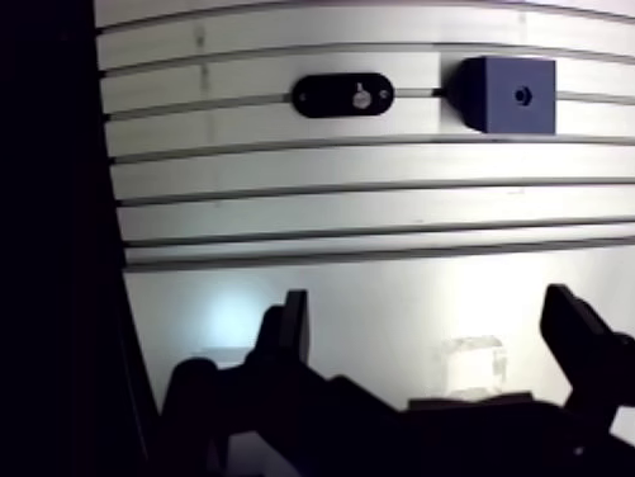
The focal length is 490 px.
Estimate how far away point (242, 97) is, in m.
0.490
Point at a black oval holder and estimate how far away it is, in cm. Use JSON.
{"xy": [313, 97], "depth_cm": 47.8}
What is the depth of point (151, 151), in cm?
50.0
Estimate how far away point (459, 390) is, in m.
0.596
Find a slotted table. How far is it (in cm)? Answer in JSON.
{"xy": [416, 203], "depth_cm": 52.9}
